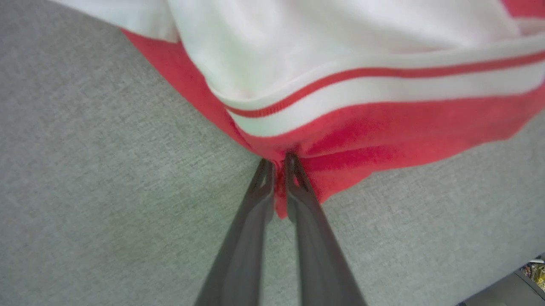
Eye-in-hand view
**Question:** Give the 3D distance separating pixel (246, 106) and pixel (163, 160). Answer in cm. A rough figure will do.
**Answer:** 4 centimetres

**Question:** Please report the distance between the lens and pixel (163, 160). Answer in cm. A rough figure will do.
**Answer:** 9 centimetres

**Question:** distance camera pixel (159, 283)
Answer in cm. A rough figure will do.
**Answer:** 11 centimetres

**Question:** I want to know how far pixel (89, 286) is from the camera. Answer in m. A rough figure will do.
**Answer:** 0.11 metres

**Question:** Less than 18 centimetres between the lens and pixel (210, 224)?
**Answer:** yes

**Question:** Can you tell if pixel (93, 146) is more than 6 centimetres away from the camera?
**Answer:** yes

